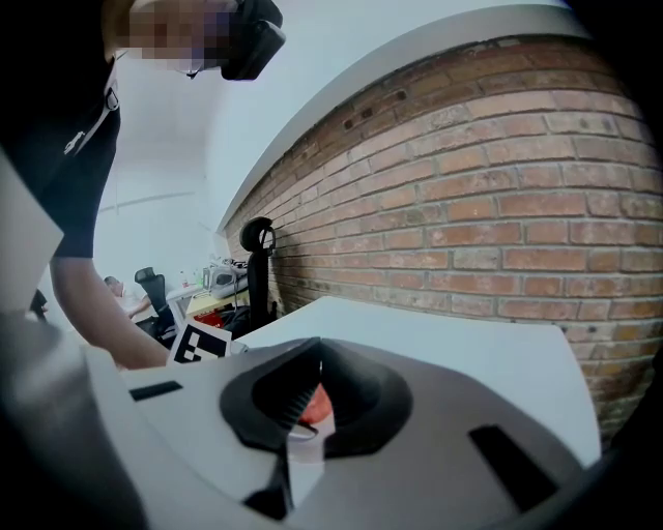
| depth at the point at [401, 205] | 37.7 cm |
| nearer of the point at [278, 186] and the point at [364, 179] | the point at [364, 179] |
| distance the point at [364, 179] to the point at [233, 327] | 79.2 cm |
